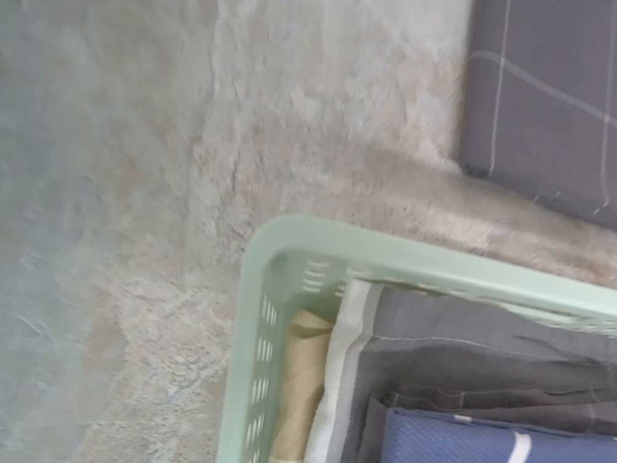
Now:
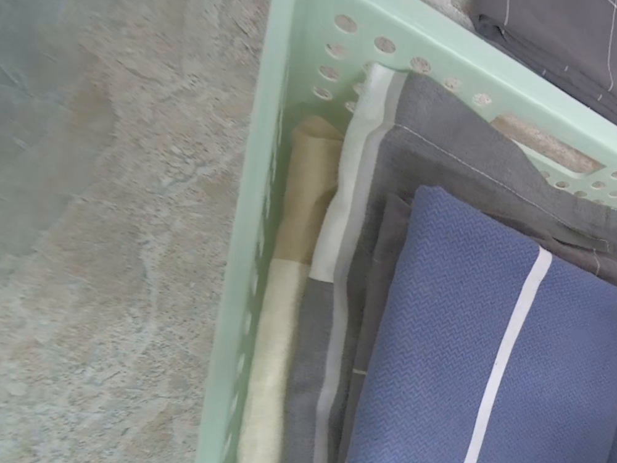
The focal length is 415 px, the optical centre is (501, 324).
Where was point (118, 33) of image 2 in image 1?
[125, 266]
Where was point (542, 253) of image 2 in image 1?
[520, 440]
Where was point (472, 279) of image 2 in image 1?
out of view
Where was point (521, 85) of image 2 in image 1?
[495, 277]
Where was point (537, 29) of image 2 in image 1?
[524, 165]
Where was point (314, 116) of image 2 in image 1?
[304, 311]
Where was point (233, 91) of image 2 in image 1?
[230, 292]
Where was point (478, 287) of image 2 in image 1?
out of view
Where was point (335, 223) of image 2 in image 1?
[321, 432]
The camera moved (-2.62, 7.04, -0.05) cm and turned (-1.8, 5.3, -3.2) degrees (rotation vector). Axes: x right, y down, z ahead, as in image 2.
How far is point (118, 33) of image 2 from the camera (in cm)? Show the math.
Same point in image 1: (125, 266)
Lens distortion: small, but non-square pixels can throw off triangulation
Depth ≈ 16.6 cm
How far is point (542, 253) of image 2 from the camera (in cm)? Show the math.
Same point in image 1: (520, 440)
Lens distortion: small, but non-square pixels can throw off triangulation
Depth ≈ 18.1 cm
